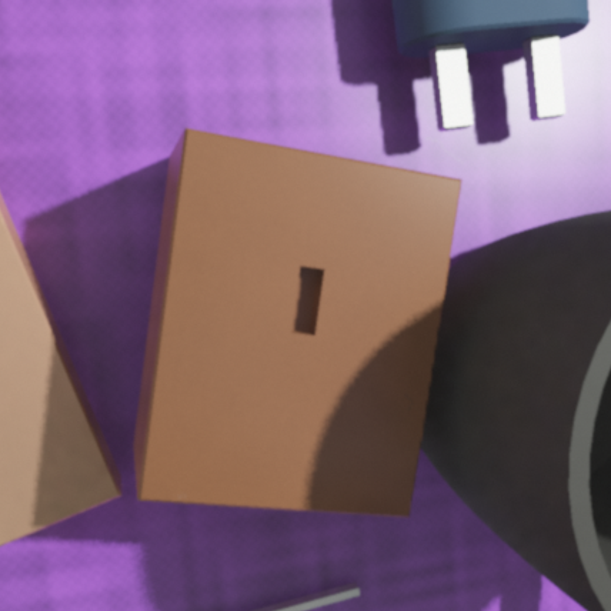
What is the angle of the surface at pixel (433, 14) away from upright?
Approx. 46°.
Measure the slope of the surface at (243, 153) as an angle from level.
Approx. 0°.
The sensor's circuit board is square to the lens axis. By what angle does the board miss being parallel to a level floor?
Approx. 14°.
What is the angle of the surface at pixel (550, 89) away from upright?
Approx. 90°.
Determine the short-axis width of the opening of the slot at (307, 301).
Approx. 0.4 centimetres.
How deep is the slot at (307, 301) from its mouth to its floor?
Approx. 0.4 centimetres.
